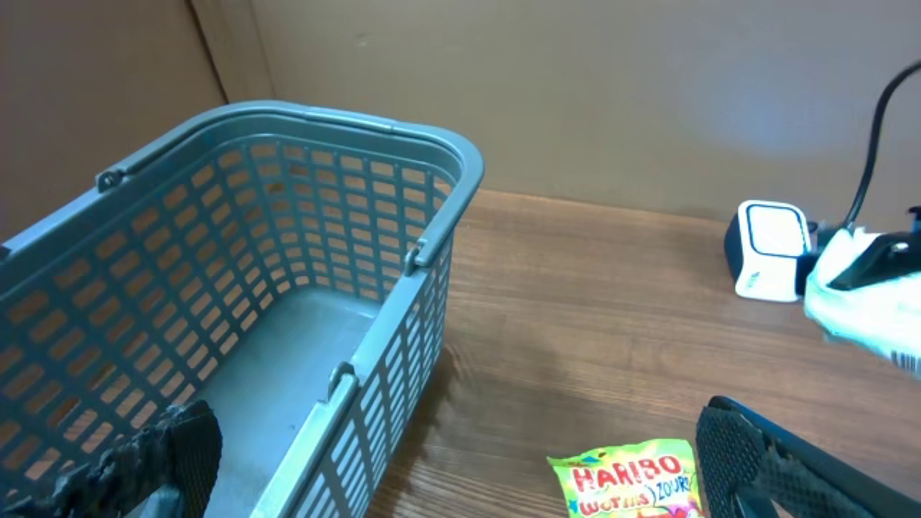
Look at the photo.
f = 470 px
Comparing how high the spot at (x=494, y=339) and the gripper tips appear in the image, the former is higher.
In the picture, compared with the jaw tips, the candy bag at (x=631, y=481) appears lower.
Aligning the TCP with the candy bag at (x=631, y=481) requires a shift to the right.
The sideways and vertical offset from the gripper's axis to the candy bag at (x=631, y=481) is 15.9 cm right and 30.6 cm down.
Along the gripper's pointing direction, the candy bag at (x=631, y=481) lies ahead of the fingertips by 22.9 cm.
